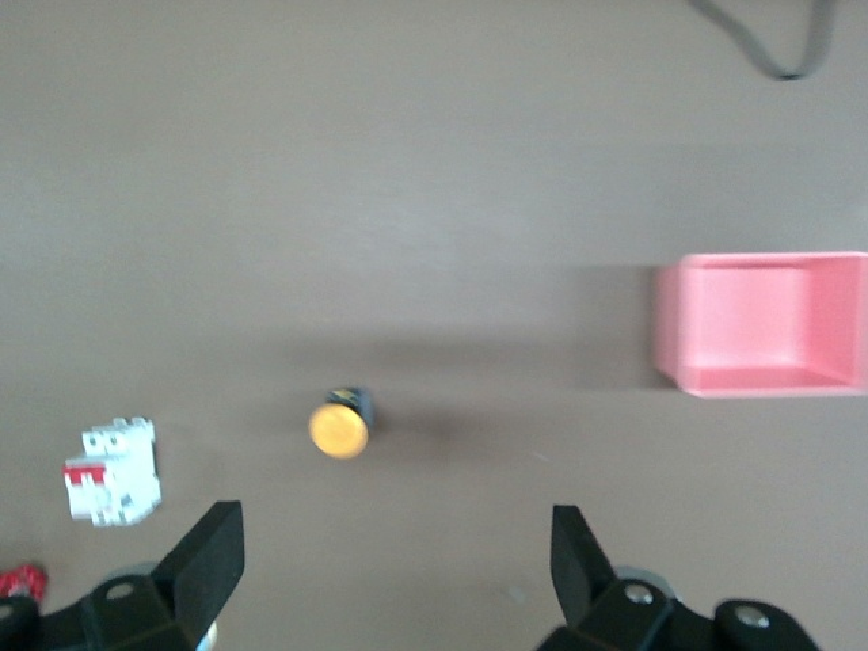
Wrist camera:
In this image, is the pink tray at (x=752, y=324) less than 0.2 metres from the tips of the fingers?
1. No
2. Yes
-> 1. No
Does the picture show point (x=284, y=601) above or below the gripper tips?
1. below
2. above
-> 1. below
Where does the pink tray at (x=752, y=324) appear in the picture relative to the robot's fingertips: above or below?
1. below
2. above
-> 2. above
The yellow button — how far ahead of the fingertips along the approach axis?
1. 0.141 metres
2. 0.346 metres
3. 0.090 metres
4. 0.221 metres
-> 4. 0.221 metres
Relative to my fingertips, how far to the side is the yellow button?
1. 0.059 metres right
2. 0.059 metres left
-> 2. 0.059 metres left
